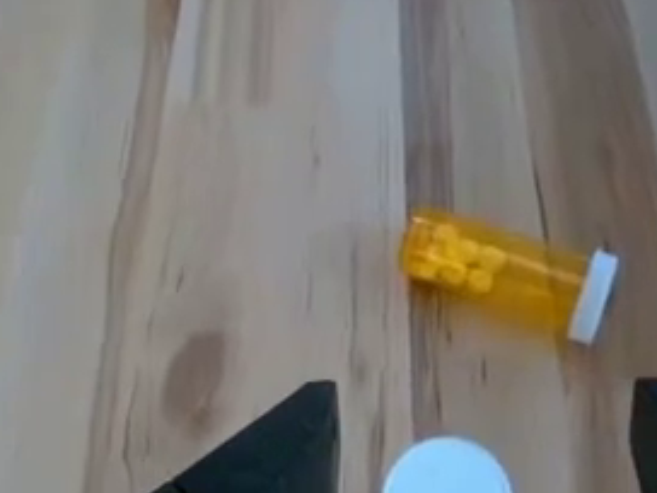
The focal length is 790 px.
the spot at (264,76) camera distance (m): 0.301
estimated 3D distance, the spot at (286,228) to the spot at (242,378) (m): 0.054
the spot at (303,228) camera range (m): 0.264
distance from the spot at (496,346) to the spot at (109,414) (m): 0.117
